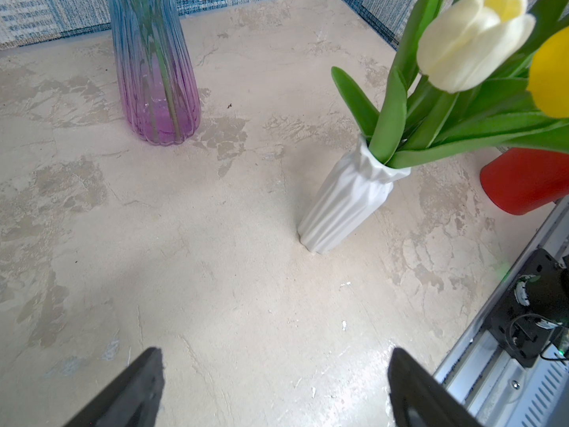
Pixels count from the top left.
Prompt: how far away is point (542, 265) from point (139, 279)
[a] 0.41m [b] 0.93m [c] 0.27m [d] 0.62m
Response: [d]

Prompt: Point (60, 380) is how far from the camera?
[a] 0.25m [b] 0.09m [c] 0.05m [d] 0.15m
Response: [a]

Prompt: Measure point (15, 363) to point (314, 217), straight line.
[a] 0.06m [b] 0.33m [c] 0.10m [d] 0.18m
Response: [b]

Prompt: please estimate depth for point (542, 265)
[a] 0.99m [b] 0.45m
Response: [b]

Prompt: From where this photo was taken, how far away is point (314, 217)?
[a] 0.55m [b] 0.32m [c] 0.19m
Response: [b]

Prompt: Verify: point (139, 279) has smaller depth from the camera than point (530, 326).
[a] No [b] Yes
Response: [b]

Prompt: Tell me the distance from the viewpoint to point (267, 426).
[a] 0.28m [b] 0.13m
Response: [a]

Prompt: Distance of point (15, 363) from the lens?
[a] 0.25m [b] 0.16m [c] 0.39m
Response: [a]

